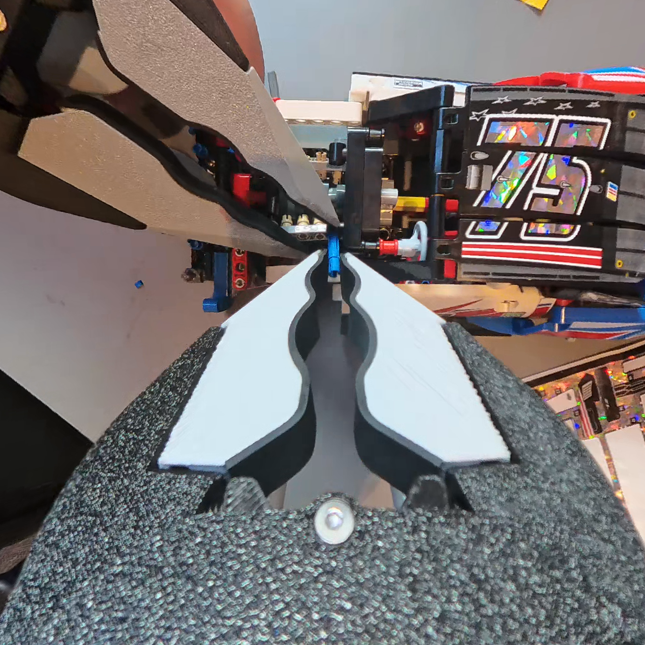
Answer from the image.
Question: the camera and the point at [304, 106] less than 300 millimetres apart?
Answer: Yes.

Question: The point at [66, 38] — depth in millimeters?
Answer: 103 millimetres from the camera.

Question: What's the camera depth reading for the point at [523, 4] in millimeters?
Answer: Roughly 176 millimetres from the viewpoint.

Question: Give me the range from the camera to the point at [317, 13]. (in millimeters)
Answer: It's roughly 184 millimetres from the lens.

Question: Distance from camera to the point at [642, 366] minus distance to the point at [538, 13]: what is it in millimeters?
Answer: The point at [642, 366] is farther by 27 millimetres.

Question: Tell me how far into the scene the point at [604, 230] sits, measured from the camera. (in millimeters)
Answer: It's 132 millimetres away.

